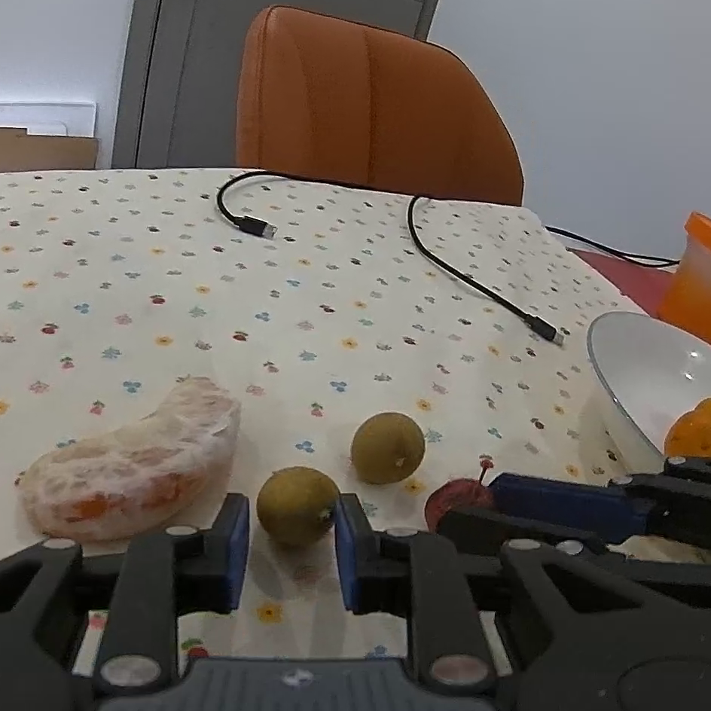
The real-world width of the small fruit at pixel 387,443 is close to 0.03 m.
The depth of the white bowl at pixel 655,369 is 0.31 m.
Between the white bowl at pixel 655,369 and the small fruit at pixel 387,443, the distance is 0.23 m.
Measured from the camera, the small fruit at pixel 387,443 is 0.20 m away.
